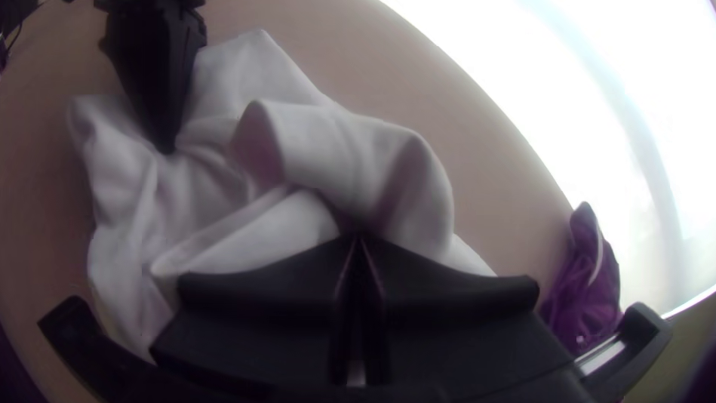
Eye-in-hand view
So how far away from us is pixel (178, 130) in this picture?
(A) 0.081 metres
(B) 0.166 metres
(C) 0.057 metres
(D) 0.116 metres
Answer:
D
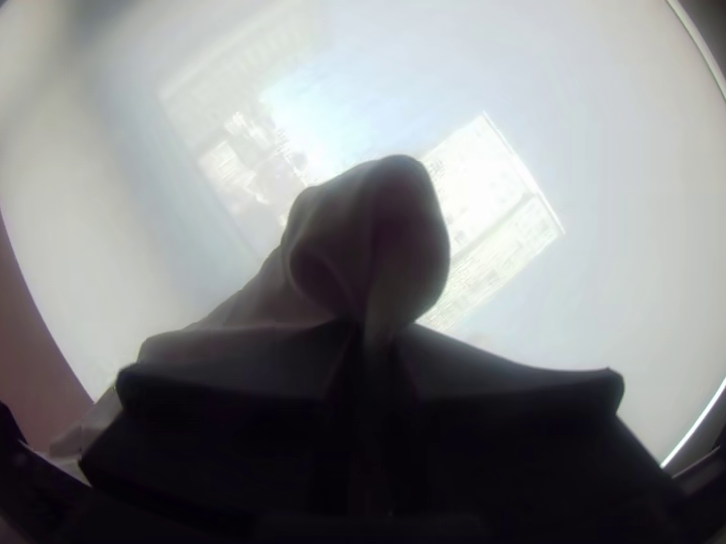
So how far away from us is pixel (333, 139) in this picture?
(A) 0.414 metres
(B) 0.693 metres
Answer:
A
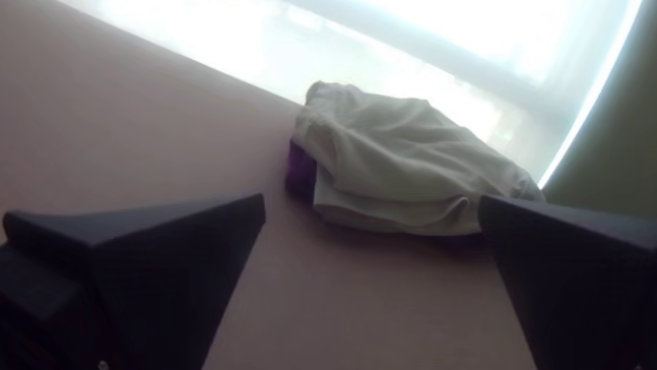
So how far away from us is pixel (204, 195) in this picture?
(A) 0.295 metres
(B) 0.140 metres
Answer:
A
